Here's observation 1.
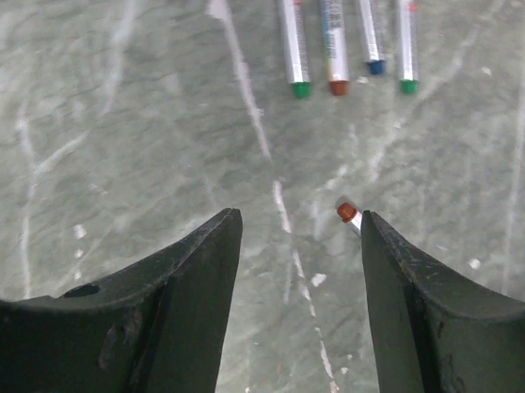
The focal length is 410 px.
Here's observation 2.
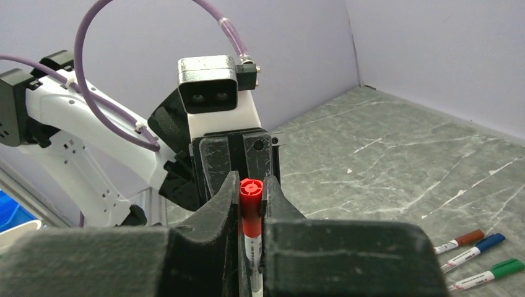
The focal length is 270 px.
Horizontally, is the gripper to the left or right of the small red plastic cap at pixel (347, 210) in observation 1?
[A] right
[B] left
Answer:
B
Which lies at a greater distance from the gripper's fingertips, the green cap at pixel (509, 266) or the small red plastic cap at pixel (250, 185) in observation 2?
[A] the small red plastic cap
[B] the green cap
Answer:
B
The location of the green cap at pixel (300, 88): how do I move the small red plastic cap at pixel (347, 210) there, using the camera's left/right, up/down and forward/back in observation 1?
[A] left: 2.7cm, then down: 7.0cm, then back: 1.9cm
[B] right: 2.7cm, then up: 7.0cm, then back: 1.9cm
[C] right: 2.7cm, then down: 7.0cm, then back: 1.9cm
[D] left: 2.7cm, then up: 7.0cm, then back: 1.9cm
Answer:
D
